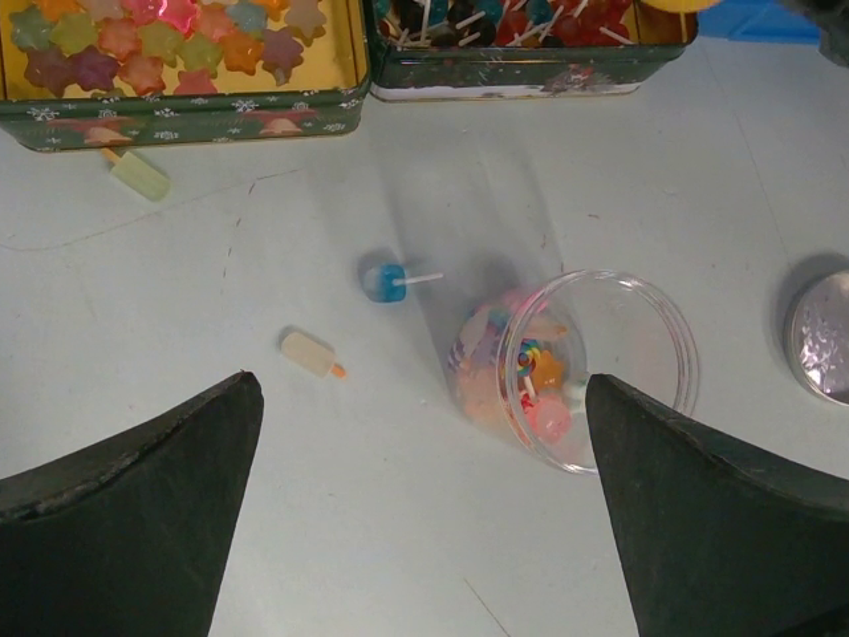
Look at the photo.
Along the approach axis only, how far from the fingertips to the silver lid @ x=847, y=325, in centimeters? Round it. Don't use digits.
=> Fifteen centimetres.
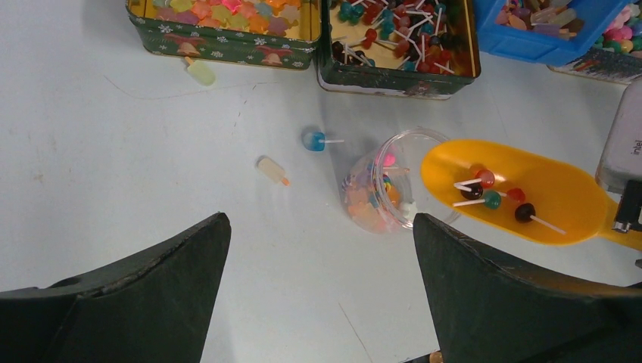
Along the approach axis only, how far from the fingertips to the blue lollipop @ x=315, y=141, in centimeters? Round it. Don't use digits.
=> Seventeen centimetres.
